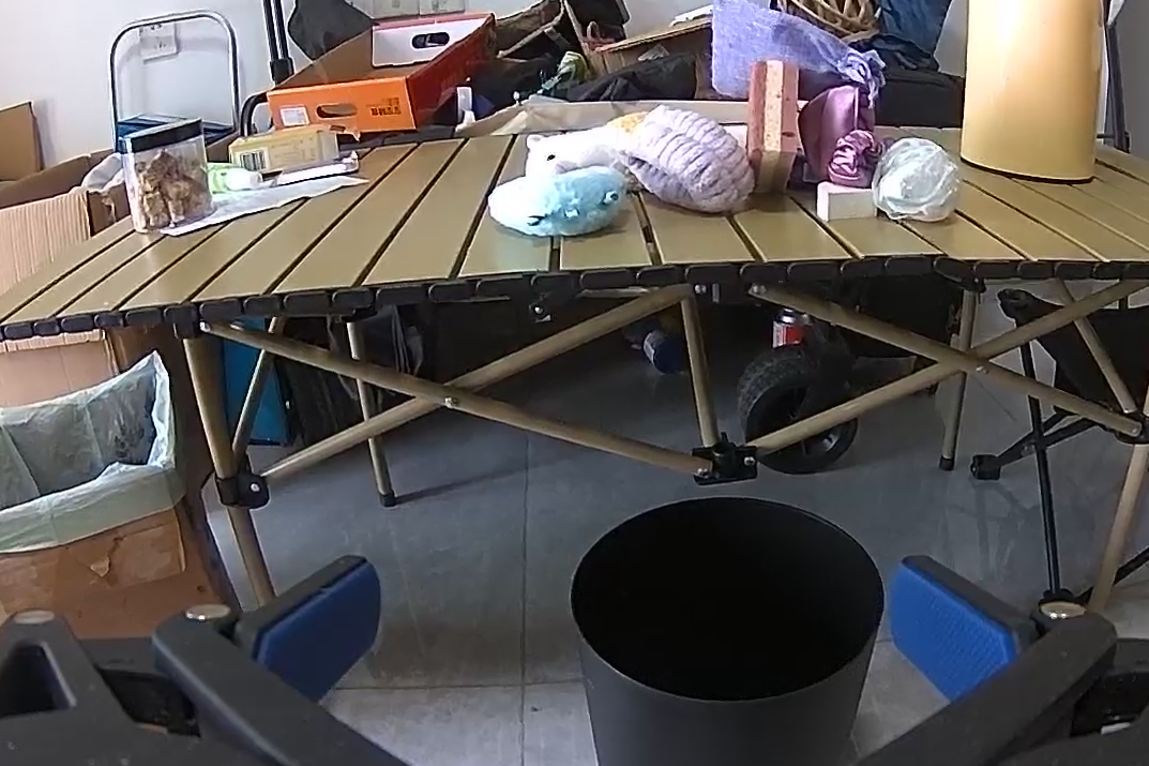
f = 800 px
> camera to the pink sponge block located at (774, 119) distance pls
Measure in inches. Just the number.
20.6
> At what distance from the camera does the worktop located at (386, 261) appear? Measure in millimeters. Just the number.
491
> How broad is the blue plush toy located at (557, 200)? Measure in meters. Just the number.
0.042
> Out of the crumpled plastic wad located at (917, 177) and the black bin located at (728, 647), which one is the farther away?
black bin
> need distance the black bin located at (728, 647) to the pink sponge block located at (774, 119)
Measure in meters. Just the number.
0.440
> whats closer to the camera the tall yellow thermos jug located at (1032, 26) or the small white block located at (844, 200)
small white block
